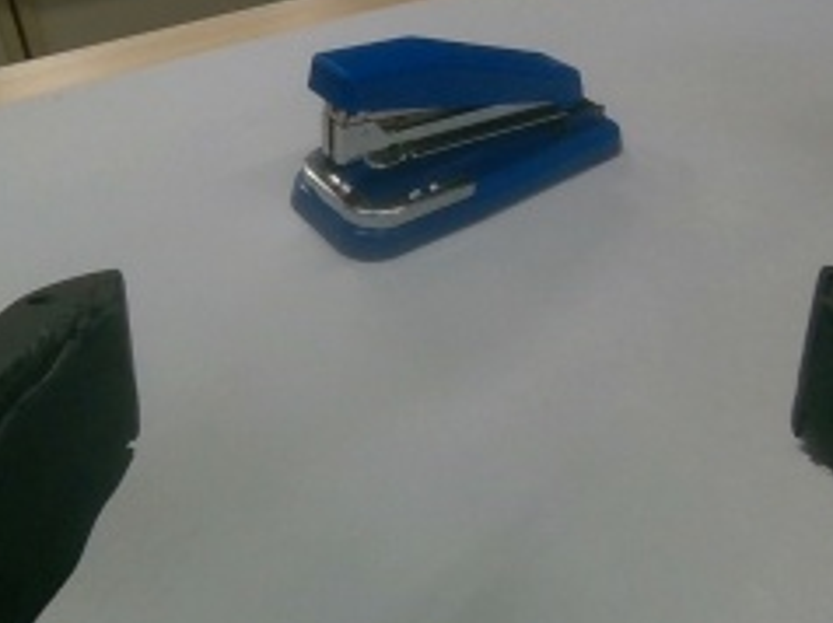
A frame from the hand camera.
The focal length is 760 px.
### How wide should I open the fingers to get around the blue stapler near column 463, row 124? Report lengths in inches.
roughly 2.7 inches

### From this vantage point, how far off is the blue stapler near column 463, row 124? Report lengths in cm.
roughly 28.1 centimeters

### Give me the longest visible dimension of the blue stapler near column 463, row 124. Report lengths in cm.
roughly 11.4 centimeters

